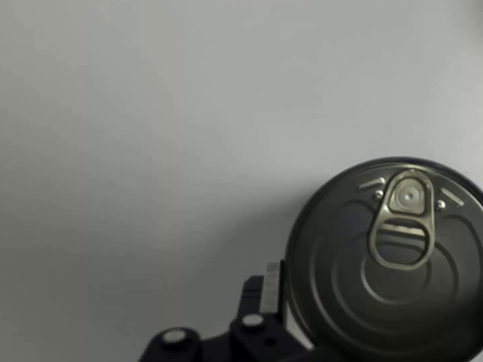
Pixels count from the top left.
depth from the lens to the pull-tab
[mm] approximately 147 mm
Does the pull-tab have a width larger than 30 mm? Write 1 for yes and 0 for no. 0
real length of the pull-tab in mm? approximately 32 mm
